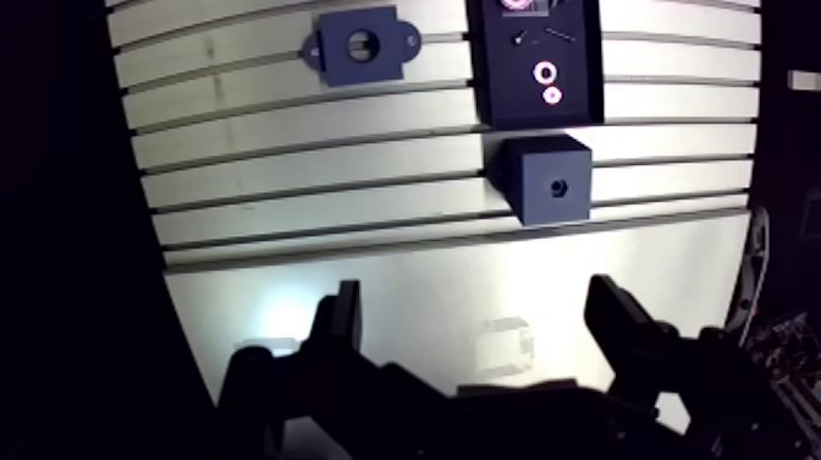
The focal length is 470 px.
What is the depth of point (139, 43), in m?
0.444
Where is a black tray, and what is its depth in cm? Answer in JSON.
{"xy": [582, 75], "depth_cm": 45.6}
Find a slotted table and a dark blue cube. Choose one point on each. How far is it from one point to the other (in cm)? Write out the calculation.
Slotted table: at (307, 147), depth ≈ 49.9 cm
Dark blue cube: at (546, 179), depth ≈ 43.9 cm
Offset in the image plane ≈ 24.6 cm
Depth offset = 49.9 − 43.9 = 6.0 cm
Straight-line distance = √(offset in the image plane² + depth offset²) = √(24.6² + 6.0²) = 25.3 cm
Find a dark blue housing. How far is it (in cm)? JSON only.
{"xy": [358, 45], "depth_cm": 45.1}
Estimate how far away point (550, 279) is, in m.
0.555
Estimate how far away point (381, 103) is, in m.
0.475
